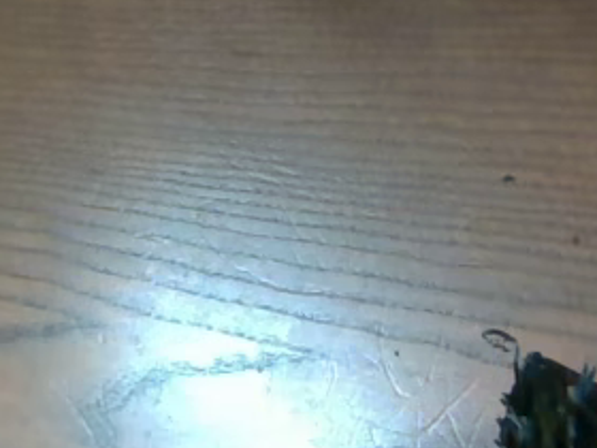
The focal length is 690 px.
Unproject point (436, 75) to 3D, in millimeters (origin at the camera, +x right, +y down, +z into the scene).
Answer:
(41, -46, 226)

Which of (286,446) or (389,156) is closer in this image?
(389,156)

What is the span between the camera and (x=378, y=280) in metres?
0.242

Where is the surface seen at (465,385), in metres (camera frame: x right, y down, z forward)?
(0.053, 0.052, 0.247)

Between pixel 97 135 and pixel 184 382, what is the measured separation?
9.7 centimetres

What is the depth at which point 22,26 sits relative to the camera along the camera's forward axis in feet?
0.769

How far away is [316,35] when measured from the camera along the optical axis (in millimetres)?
227

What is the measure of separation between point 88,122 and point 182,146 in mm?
36

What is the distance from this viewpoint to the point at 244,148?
237mm

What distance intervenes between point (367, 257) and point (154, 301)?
7.8 cm

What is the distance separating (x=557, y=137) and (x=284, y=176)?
0.082m

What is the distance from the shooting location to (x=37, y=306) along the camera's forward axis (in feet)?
0.847

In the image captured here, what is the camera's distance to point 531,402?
9.9cm

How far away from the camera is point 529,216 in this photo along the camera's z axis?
0.765ft

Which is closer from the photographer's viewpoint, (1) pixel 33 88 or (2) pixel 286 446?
(1) pixel 33 88

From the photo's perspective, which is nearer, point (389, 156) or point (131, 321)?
point (389, 156)

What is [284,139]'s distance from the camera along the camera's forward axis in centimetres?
23.5

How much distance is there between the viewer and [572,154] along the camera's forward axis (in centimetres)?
22.8

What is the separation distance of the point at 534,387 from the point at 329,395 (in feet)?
0.527

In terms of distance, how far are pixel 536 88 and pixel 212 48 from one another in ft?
0.329

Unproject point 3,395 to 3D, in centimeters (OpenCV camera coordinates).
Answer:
(-11.9, 7.1, 26.9)
